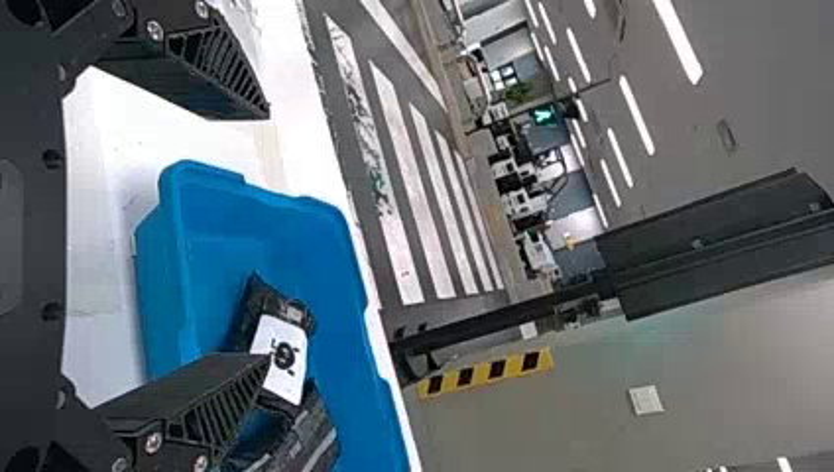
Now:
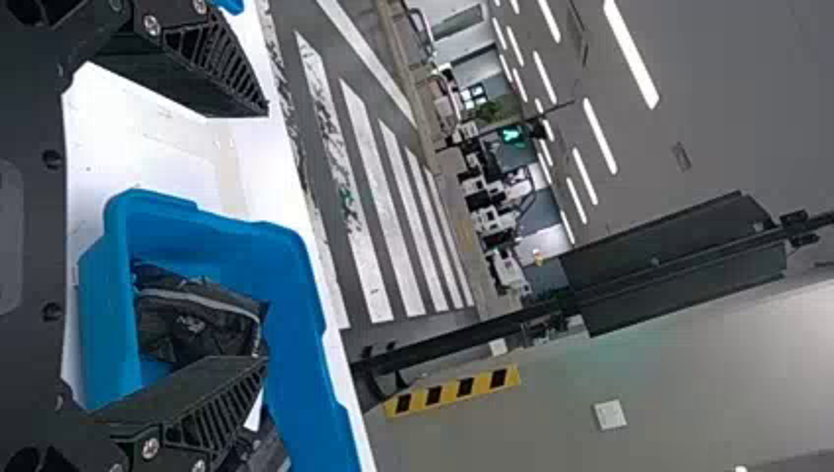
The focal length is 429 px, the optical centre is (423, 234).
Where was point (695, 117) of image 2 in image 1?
[742, 92]
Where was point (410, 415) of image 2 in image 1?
[442, 396]
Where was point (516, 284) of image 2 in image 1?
[546, 268]
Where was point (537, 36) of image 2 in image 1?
[571, 12]
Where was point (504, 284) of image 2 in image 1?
[534, 267]
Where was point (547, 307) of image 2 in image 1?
[581, 290]
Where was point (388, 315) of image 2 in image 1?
[419, 297]
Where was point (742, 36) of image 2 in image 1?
[802, 0]
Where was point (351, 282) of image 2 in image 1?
[382, 265]
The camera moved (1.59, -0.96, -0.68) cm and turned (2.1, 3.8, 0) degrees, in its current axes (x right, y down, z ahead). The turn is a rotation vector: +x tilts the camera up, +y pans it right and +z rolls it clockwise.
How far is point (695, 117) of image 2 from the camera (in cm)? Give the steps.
Same point in image 1: (742, 92)
Lens distortion: small
Without the rotation = (742, 92) rotated by (-2.1, -3.8, 0) degrees = (697, 115)
Shift in x = 697 - 695 = 2 px, too small to triangulate
Depth ≈ 356.6 cm
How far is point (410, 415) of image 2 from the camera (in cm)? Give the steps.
Same point in image 1: (442, 396)
Lens distortion: small
Without the rotation = (442, 396) rotated by (-2.1, -3.8, 0) degrees = (414, 414)
Shift in x = 414 - 410 = 4 px, too small to triangulate
Depth ≈ 239.5 cm
